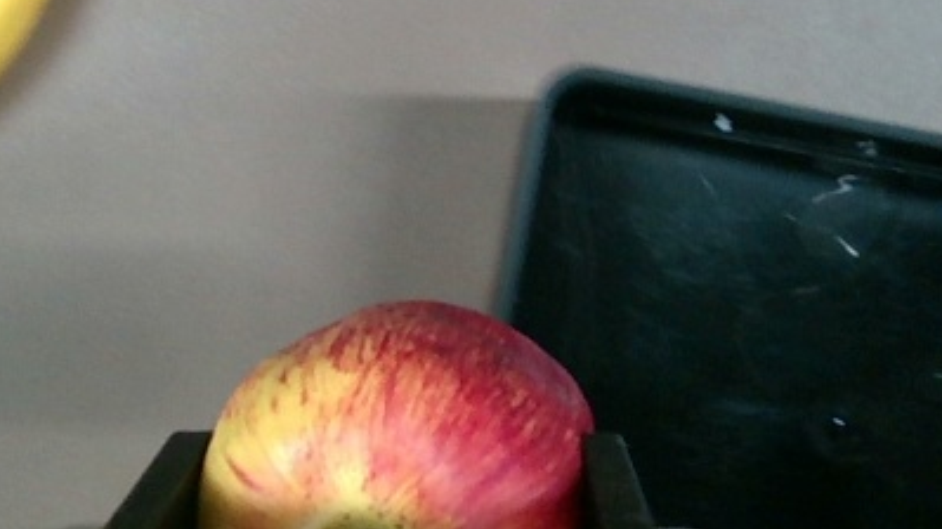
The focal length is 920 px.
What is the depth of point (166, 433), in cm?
36.9
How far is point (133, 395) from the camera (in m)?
0.367
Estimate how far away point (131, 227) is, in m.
0.363
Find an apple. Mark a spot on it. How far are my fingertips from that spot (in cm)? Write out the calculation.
Where the fingertips would meet: at (393, 507), depth ≈ 16.4 cm
Apple: at (388, 516), depth ≈ 13.1 cm
Forward = object depth − fingertip depth = 13.1 − 16.4 = -3.3 cm
Right of the fingertips ≈ 0.1 cm
Down from the fingertips ≈ -1.1 cm
Straight-line distance = √(forward² + right² + down²) = √((-3.3)² + 0.1² + (-1.1)²) = 3.5 cm
